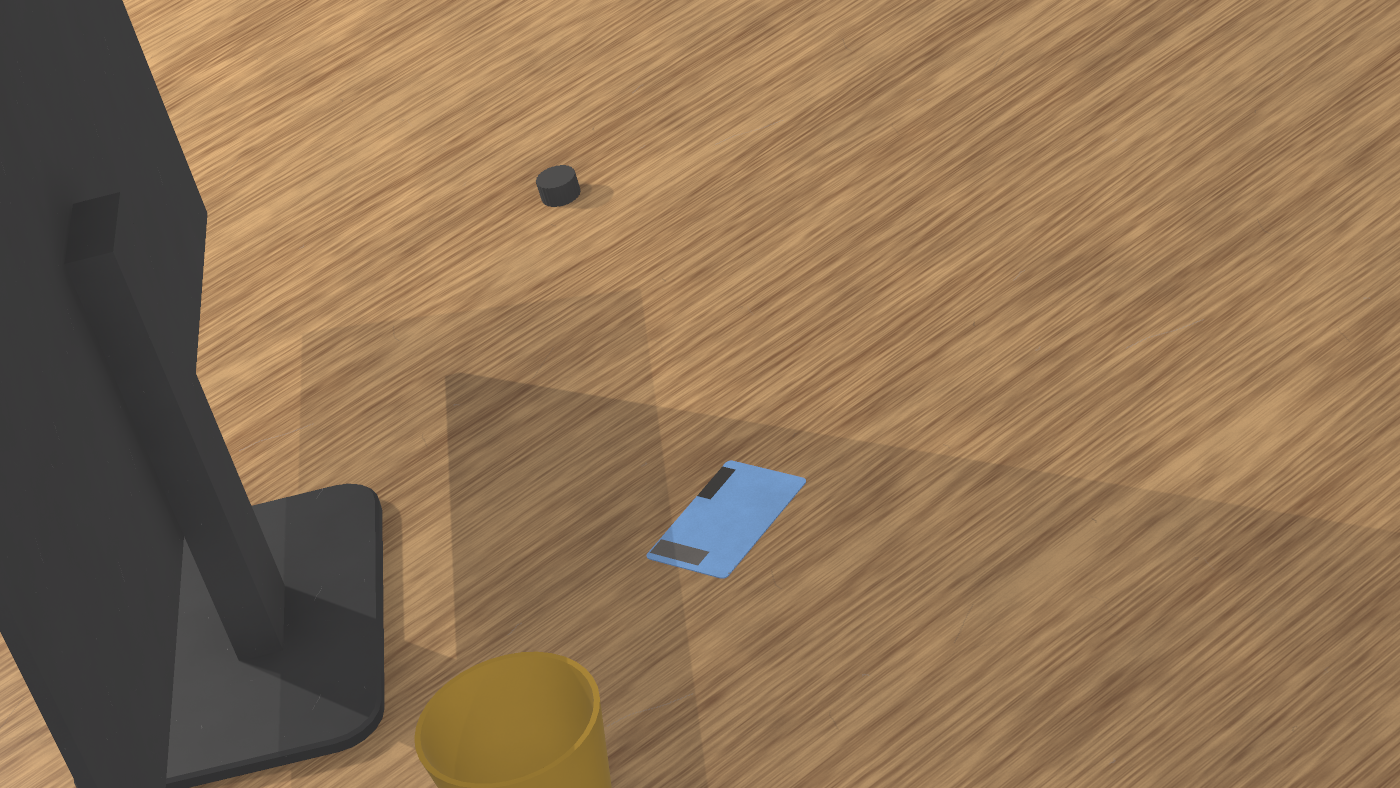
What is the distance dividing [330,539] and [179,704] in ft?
0.455

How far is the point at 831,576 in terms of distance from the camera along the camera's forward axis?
160.5cm

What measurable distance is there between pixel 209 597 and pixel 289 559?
4.9 centimetres

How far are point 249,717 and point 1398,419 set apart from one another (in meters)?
0.628

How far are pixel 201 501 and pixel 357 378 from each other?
282 millimetres

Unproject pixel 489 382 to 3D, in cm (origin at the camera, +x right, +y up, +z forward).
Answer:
(-12.6, 0.7, 181.6)

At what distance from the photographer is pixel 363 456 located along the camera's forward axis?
178.7 cm

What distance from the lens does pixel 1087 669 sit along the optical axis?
4.939 feet

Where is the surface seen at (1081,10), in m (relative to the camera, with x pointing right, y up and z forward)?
(0.251, 0.252, 1.992)

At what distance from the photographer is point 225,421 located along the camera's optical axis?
6.063 ft

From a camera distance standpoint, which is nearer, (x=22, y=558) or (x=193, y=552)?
(x=22, y=558)

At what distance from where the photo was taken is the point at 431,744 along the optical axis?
145.5 cm

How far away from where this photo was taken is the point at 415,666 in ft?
5.334

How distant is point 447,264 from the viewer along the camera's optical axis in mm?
1928

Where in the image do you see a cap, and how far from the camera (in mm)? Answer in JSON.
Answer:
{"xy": [558, 185], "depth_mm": 1944}

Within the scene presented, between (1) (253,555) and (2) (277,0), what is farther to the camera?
(2) (277,0)

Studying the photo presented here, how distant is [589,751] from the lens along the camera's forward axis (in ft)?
4.673

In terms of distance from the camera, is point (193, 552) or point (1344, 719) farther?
point (193, 552)
